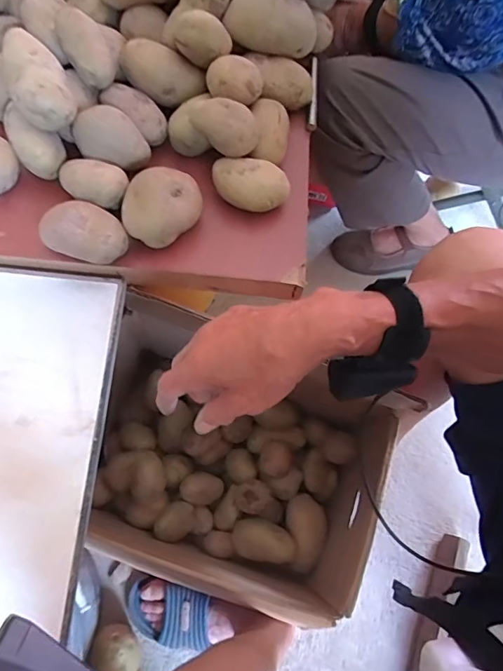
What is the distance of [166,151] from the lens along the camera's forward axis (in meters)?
0.515

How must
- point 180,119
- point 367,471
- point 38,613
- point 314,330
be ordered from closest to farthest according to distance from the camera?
point 314,330, point 38,613, point 180,119, point 367,471

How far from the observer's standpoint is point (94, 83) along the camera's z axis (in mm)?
475

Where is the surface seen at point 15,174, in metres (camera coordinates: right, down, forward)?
(-0.230, -0.156, 0.468)

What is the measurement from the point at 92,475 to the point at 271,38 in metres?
0.483

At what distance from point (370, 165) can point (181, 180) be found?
1.209ft

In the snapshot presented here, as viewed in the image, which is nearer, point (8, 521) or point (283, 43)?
point (8, 521)

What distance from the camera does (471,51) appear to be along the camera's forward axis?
0.582m

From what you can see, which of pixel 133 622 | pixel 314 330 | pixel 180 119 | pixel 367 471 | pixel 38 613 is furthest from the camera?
pixel 133 622

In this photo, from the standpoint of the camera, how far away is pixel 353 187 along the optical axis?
761mm

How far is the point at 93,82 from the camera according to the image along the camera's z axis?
1.557ft

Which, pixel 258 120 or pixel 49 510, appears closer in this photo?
pixel 49 510

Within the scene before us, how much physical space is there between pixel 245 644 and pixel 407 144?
2.206ft

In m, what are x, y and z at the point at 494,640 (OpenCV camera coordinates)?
(0.215, 0.270, 0.397)

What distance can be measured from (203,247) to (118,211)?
3.55 inches

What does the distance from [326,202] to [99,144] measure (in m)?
0.602

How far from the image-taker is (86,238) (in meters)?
0.440

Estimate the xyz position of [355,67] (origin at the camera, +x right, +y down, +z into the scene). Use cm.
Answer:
(13.8, -35.4, 63.1)

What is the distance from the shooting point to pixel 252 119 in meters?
0.475

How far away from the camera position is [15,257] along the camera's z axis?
18.44 inches

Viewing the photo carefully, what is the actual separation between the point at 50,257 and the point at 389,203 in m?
0.558

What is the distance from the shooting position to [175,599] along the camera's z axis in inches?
27.49

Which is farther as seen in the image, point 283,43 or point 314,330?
point 283,43
